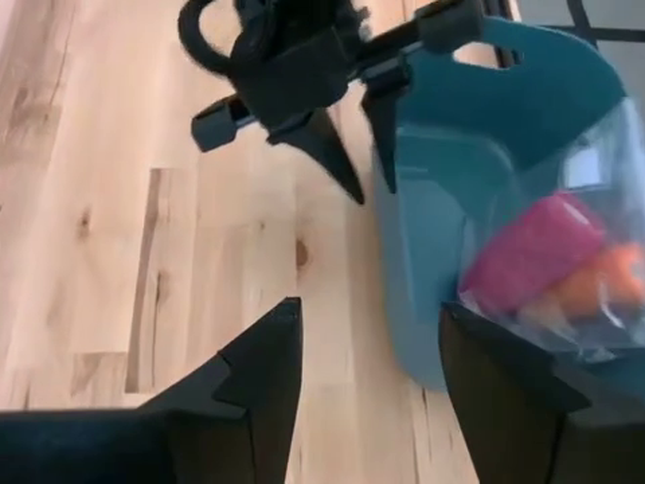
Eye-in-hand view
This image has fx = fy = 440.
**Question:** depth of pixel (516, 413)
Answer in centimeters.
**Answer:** 7.0 cm.

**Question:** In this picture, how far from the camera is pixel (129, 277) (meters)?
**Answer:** 0.361 m.

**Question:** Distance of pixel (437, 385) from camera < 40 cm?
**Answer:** Yes.

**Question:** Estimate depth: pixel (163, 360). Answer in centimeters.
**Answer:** 33.8 cm.

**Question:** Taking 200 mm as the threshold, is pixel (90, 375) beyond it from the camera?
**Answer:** Yes.

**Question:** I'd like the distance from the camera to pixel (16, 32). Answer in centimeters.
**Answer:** 44.7 cm.

